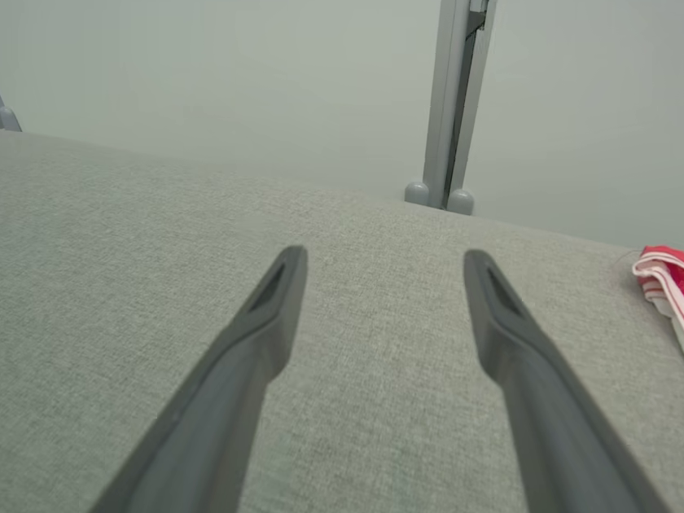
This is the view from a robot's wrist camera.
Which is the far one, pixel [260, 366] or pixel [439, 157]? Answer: pixel [439, 157]
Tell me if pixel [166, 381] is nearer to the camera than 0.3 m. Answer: yes
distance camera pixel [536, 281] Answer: about 0.246 m
